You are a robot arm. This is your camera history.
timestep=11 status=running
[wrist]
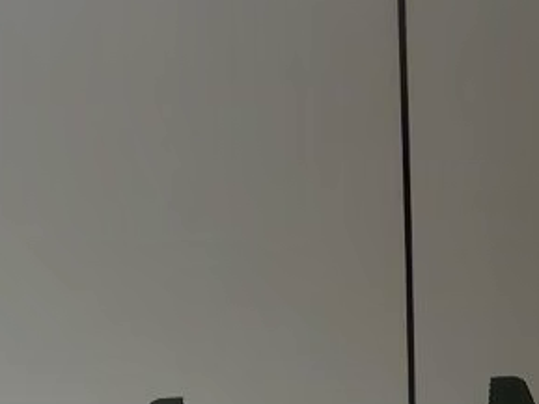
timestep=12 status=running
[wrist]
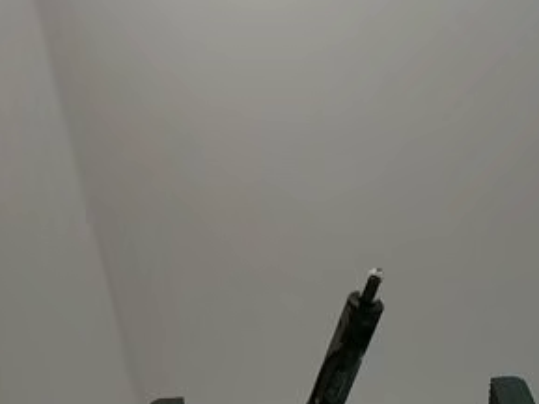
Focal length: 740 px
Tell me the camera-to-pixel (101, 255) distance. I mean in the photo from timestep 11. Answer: 47.6 cm
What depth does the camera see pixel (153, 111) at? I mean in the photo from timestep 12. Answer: 82.4 cm
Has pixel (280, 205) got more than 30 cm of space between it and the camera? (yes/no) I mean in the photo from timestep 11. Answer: yes
